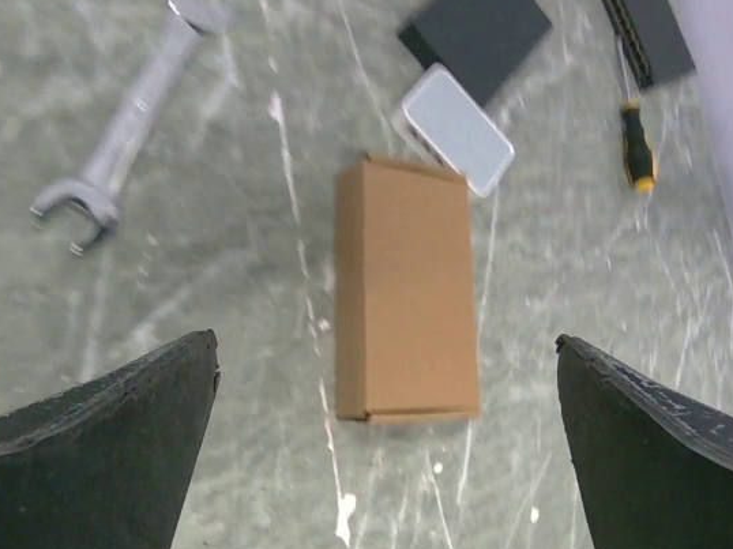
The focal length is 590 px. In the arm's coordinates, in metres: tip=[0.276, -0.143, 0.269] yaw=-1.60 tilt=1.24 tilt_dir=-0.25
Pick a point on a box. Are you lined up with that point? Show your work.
Box: at (403, 255)
Going straight down, the gripper lands at: (167, 404)
Offset right in the image: about 0.133 m
Offset up in the image: about 0.106 m
Image right, in the arm's axes = (cos(yaw), sin(yaw)) = (cos(-1.60), sin(-1.60)) = (-0.029, -1.000)
Image up, in the arm's axes = (-sin(yaw), cos(yaw)) = (1.000, -0.029)
Move = offset right * image right + offset up * image up = 0.133 * (-0.029, -1.000) + 0.106 * (1.000, -0.029) = (0.102, -0.136) m
Goal = tip + move = (0.276, -0.143) + (0.102, -0.136) = (0.378, -0.279) m
Length of the move = sqrt(0.102^2 + (-0.136)^2) = 0.170 m
Lined up (within 0.02 m)? 0.170 >= 0.02, so no
